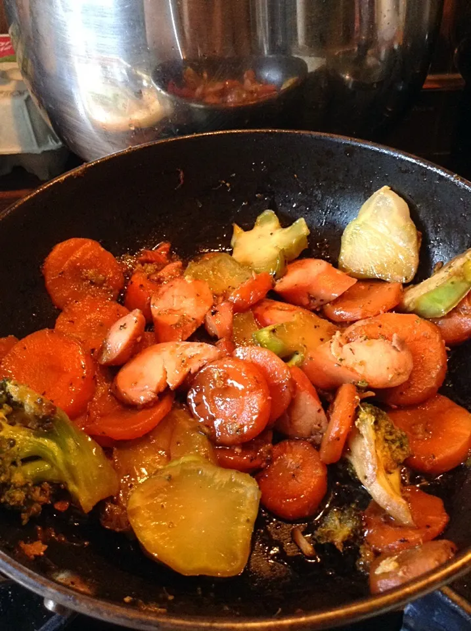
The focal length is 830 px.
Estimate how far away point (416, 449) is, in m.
0.332
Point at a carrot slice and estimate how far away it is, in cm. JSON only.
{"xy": [418, 348], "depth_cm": 35.5}
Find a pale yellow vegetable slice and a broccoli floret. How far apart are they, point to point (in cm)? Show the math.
Pale yellow vegetable slice: pixel (196, 516), depth ~ 29.4 cm
Broccoli floret: pixel (380, 459), depth ~ 31.4 cm
Gap across the image ~ 7.1 cm
Depth gap = 31.4 - 29.4 = 2.0 cm
Distance = sqrt(gap across the image**2 + depth gap**2) = sqrt(7.1**2 + 2.0**2) = 7.4 cm
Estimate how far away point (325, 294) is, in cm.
38.7
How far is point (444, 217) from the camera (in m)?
0.383
